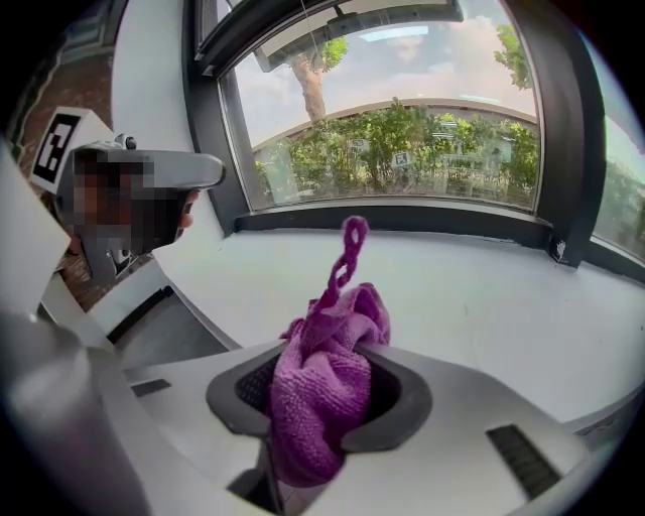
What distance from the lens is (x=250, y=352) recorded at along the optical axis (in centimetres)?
7.5

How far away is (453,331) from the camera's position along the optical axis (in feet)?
0.365

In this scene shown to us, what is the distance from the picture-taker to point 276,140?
0.379 metres

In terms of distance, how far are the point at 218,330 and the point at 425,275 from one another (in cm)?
27.8

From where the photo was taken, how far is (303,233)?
1.194 feet

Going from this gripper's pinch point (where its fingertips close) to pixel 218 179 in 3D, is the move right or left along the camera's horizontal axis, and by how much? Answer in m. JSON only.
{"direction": "left", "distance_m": 0.084}

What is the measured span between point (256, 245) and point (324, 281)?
247mm

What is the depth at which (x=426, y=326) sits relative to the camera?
0.125 meters

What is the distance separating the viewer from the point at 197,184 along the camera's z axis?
0.098 metres

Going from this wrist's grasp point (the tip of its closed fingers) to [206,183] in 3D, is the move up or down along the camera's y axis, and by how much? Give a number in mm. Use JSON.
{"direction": "up", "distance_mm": 121}

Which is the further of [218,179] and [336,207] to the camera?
[336,207]

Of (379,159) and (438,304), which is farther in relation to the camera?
(379,159)

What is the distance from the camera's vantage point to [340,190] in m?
0.380

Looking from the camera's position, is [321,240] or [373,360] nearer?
[373,360]

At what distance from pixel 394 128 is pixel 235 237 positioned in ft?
1.798

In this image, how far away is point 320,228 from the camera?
0.363 meters

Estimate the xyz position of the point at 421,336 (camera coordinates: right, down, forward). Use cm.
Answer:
(9.2, 6.8, 11.9)

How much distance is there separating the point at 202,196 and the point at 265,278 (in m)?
0.444

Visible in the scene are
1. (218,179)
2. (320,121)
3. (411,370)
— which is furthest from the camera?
(320,121)

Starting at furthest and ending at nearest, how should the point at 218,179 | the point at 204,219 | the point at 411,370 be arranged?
1. the point at 204,219
2. the point at 218,179
3. the point at 411,370

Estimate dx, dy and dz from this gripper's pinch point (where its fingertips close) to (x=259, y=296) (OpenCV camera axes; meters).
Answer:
(-0.082, -0.005, 0.099)

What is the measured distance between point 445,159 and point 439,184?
5.6 cm

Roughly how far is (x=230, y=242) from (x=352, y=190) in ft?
1.315

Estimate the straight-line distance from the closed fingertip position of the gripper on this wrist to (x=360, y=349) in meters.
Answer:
0.040

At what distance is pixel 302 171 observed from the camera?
40.0 cm

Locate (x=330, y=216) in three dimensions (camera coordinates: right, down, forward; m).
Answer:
(0.018, -0.106, 0.334)

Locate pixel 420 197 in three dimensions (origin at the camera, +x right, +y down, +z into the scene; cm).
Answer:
(21.7, -14.6, 28.6)
